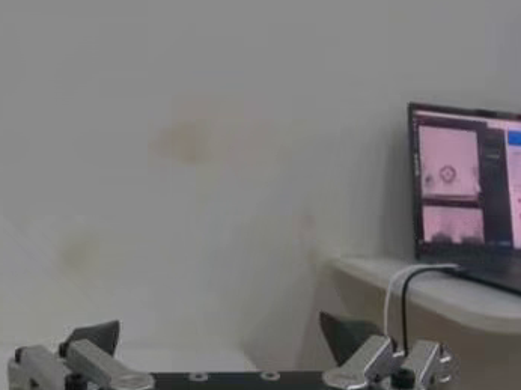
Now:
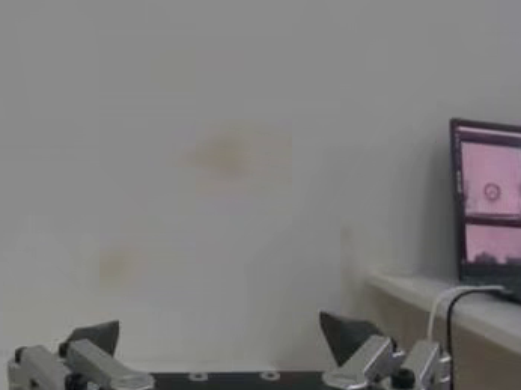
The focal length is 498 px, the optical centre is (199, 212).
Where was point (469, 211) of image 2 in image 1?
[426, 193]
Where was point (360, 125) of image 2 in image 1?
[321, 110]
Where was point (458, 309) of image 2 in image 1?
[412, 286]
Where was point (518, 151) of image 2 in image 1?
[473, 134]
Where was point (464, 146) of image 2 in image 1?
[421, 130]
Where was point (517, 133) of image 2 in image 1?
[471, 116]
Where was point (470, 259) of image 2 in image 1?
[427, 239]
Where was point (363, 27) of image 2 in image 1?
[323, 13]
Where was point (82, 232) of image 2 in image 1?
[45, 220]
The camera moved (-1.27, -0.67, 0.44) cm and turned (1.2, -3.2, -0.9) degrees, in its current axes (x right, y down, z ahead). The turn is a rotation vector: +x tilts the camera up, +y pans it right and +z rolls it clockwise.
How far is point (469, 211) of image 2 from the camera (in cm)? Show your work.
Match in image 1: (426, 193)
Lens distortion: small
Corrected for the turn = (426, 193) rotated by (-1.2, 3.2, 0.9) degrees = (461, 207)
Disparity in x = 461 - 469 = -8 px, too small to triangulate
Estimated depth ≈ 76.2 cm
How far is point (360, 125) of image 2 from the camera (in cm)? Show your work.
Match in image 1: (321, 110)
Lens distortion: small
Corrected for the turn = (321, 110) rotated by (-1.2, 3.2, 0.9) degrees = (352, 121)
Disparity in x = 352 - 360 = -8 px, too small to triangulate
Estimated depth ≈ 79.8 cm
